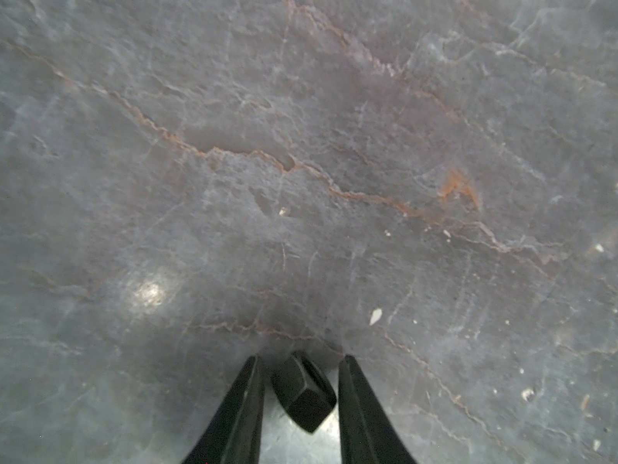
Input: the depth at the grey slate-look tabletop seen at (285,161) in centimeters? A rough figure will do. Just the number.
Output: 9
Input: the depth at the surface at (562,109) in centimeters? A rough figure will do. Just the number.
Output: 11
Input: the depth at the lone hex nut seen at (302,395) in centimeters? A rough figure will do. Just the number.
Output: 8
